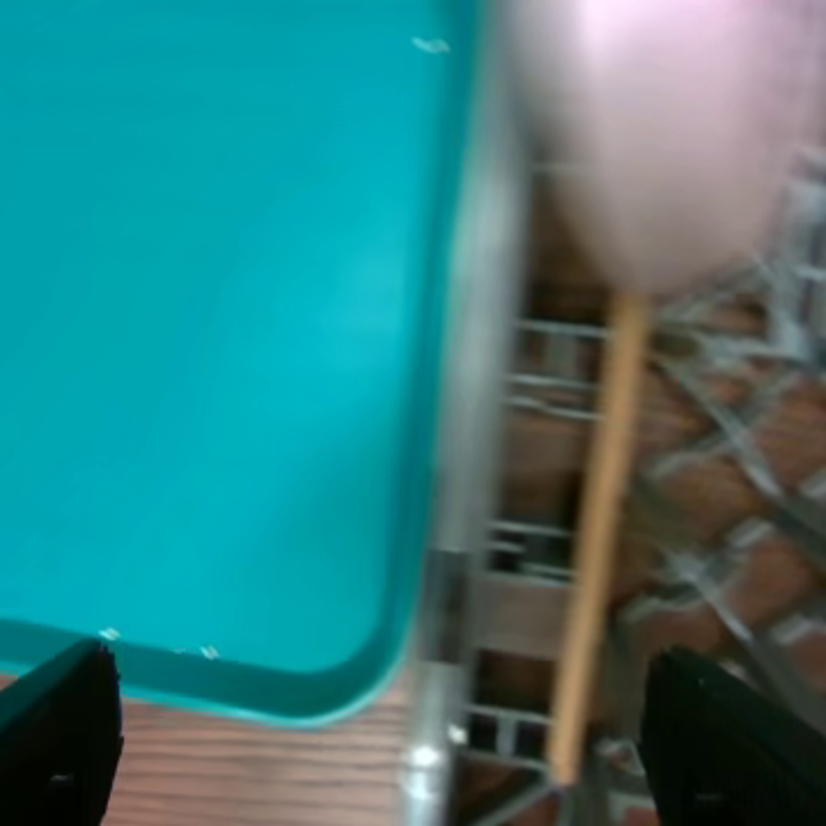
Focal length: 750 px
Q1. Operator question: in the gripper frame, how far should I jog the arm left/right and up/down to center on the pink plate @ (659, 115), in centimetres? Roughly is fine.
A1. 4 cm to the right; 7 cm up

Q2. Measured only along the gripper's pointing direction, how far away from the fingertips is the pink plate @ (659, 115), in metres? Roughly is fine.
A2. about 0.04 m

